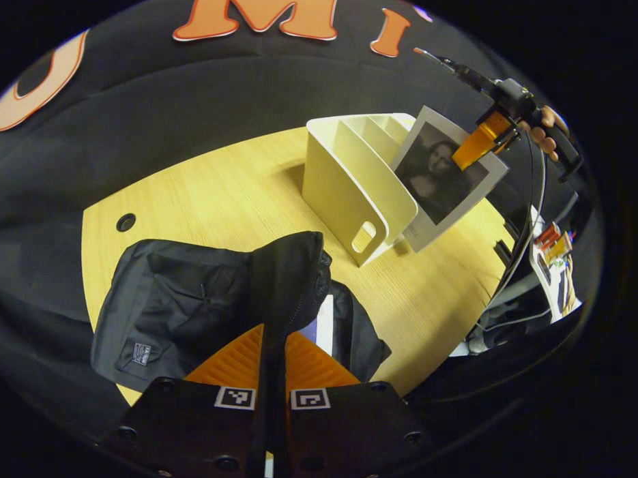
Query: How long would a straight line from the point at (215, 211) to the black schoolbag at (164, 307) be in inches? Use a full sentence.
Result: The 3D distance between the point at (215, 211) and the black schoolbag at (164, 307) comes to 10.5 inches.
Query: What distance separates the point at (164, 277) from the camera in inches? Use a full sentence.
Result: The camera sees the point at (164, 277) at a depth of 11.2 inches.
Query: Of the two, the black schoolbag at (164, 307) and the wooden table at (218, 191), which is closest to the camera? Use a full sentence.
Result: Between the black schoolbag at (164, 307) and the wooden table at (218, 191), the lens is nearest to the black schoolbag.
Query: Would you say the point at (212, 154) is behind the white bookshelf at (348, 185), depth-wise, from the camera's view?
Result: yes
